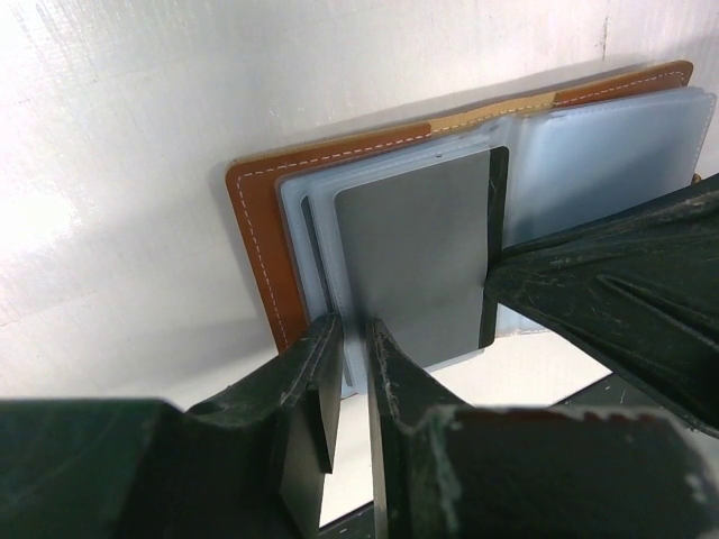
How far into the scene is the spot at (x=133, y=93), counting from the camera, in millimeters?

100 mm

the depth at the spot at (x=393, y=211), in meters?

0.131 m

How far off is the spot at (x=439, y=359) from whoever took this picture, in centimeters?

17.4 cm

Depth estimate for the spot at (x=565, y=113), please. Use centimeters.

13.7 cm

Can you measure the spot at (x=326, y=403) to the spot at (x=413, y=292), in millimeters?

53 mm

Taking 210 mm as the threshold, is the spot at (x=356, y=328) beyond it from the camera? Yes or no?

no

